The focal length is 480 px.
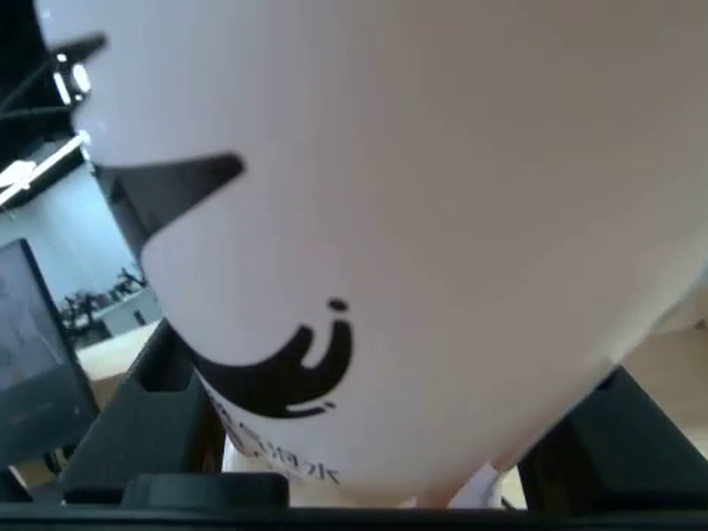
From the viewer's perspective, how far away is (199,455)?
0.242ft

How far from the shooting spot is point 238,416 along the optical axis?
70 millimetres

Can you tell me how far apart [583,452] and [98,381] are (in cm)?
68.6

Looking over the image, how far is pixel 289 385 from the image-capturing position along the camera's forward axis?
0.060m

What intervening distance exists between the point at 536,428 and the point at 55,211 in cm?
419.4

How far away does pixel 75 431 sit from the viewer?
2.054 feet

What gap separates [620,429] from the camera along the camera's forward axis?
0.076m

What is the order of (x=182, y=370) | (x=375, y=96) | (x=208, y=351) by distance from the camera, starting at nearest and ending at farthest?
1. (x=375, y=96)
2. (x=208, y=351)
3. (x=182, y=370)

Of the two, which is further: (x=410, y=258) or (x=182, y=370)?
(x=182, y=370)

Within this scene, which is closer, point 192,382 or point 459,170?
point 459,170

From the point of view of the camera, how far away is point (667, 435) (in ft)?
0.250

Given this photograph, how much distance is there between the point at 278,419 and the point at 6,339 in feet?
2.395

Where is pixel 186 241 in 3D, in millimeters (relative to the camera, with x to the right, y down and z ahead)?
(-18, -3, 51)

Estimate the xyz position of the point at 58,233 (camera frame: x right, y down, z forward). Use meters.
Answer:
(-2.308, -0.248, 3.613)

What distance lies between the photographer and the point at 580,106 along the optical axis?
41mm

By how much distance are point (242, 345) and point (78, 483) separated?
0.031 m

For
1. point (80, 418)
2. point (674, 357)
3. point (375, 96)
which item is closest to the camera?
point (375, 96)

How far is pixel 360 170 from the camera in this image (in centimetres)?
4.3

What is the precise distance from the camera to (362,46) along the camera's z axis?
39 millimetres

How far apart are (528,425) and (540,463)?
0.023 meters

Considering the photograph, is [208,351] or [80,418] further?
[80,418]

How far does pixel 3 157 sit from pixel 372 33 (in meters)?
4.161

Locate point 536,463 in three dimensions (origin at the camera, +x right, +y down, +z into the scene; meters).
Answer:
(0.032, 0.035, 0.087)
